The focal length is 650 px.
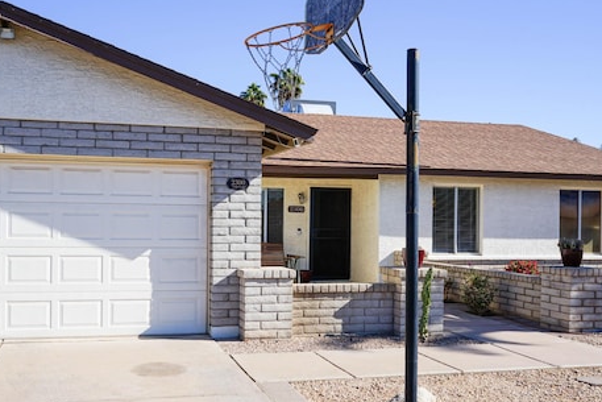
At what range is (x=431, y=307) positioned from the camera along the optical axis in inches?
372

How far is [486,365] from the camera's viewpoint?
7.78m

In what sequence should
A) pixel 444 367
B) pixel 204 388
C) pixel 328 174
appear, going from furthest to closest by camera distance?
pixel 328 174
pixel 444 367
pixel 204 388

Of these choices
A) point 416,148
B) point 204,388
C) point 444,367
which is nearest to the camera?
point 416,148

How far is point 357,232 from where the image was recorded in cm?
1519

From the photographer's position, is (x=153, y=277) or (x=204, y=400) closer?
(x=204, y=400)

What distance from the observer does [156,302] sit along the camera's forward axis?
883 cm

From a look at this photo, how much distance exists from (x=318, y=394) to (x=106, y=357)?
8.85 ft

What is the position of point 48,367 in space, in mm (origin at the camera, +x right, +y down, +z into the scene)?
(-2768, 1817, 6886)

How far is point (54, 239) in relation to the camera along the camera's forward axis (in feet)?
27.7

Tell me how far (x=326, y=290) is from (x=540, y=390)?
343cm

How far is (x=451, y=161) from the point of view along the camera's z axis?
15.1 metres

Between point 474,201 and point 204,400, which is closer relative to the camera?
point 204,400

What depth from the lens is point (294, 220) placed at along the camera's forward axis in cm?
1506

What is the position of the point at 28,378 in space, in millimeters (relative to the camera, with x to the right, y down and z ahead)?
(-2768, 1806, 6369)

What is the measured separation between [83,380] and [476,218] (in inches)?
431

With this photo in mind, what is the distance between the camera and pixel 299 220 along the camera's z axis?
49.5 ft

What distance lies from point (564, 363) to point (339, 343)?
279 cm

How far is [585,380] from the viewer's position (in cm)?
720

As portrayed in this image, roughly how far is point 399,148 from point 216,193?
324 inches

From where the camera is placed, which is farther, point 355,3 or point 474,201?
point 474,201

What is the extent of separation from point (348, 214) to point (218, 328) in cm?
717

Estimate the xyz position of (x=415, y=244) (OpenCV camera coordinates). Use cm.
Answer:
(86, 33, 496)
